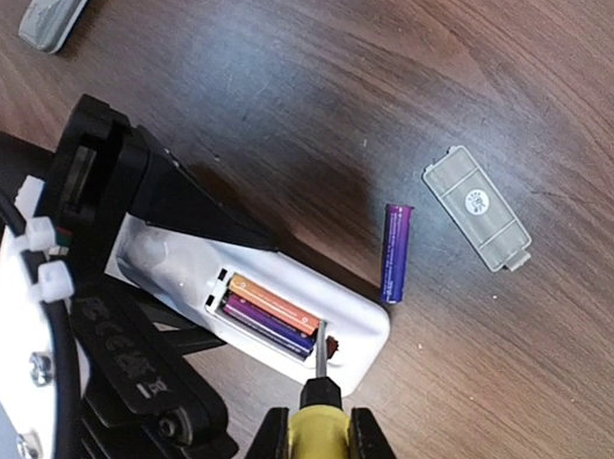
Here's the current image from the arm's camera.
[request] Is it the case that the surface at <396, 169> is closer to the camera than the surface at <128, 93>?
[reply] Yes
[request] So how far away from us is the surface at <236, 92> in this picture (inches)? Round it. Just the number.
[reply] 7
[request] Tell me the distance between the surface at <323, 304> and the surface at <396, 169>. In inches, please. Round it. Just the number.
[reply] 3
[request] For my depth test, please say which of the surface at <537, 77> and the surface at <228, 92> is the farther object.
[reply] surface at <228, 92>
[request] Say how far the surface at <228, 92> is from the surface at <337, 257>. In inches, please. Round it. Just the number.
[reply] 4
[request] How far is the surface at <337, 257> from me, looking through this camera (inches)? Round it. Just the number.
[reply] 7
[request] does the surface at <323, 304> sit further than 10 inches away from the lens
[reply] No
